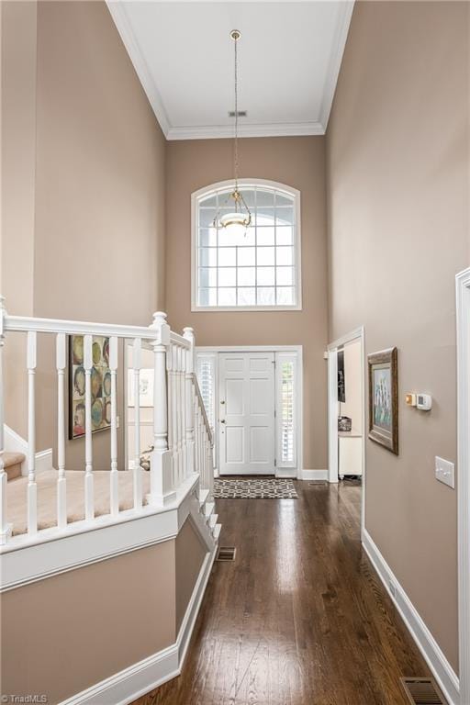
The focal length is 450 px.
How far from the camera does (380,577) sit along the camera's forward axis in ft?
11.4

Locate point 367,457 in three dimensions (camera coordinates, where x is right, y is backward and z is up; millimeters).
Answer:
(1222, -4113, -968)

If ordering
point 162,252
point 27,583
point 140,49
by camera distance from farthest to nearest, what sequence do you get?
1. point 162,252
2. point 140,49
3. point 27,583

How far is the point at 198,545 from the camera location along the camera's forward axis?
3189 mm

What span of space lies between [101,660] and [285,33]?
19.9 feet

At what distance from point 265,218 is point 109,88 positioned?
3.21 m

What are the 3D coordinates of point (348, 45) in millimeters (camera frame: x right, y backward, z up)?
(1259, -4961, 3411)

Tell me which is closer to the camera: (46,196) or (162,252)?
(46,196)

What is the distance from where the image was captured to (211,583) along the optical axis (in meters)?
3.42

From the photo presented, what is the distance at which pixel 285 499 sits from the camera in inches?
226

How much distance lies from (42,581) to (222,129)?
6.79m

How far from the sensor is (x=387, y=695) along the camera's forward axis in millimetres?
2221

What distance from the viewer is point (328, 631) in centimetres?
278

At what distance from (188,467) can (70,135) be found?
281 centimetres

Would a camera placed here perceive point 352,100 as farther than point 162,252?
No

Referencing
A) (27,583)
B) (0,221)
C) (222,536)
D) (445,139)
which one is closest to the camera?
(27,583)

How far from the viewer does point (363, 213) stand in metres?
4.29

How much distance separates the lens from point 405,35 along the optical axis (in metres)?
2.96

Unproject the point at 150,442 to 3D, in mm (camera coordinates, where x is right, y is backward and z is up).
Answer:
(-1453, -7645, -1532)

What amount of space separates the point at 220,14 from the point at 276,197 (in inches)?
107

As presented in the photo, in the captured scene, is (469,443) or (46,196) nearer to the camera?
(469,443)

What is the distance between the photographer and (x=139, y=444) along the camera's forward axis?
225cm

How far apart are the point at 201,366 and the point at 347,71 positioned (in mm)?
4371
